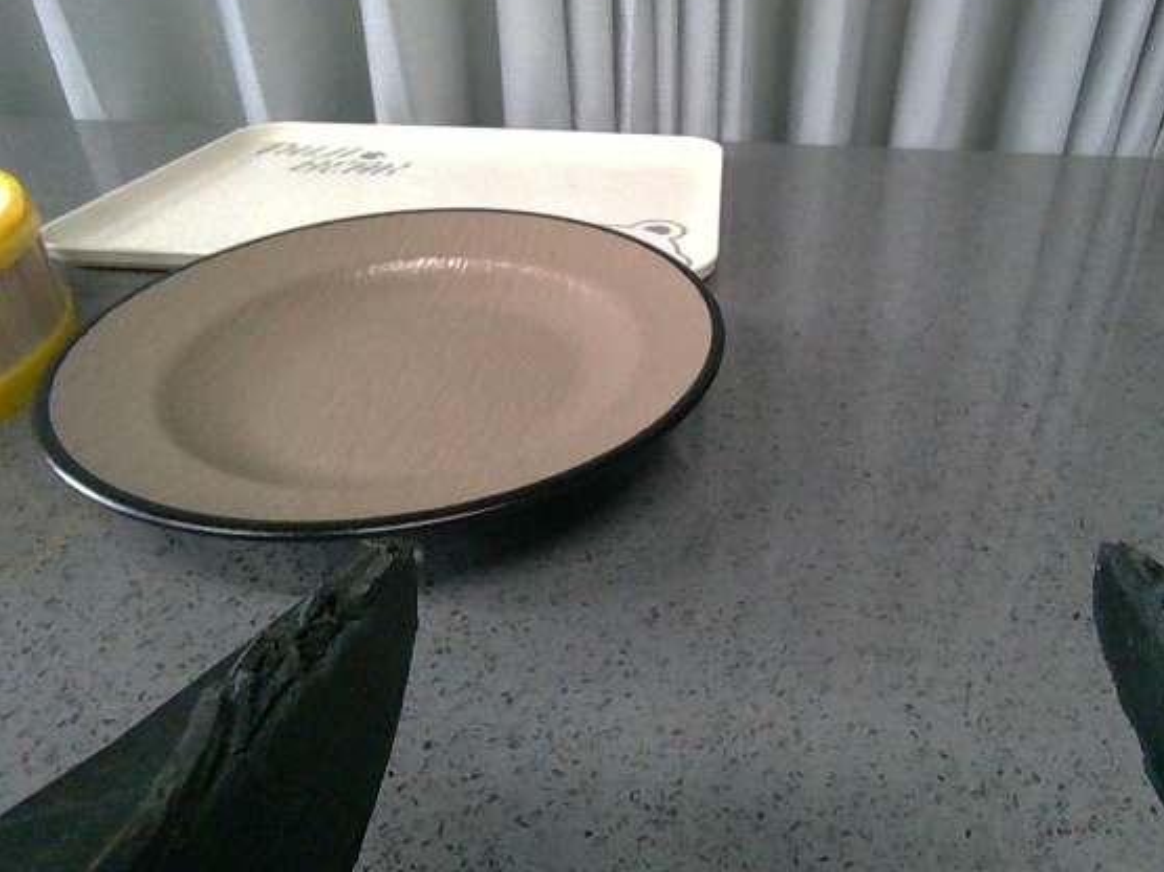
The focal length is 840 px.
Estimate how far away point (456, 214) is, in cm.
38.4
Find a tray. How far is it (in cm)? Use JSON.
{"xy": [271, 179], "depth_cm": 59.8}
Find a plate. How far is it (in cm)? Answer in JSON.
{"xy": [405, 369], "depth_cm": 32.6}
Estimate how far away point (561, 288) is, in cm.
36.1
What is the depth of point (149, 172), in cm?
61.9
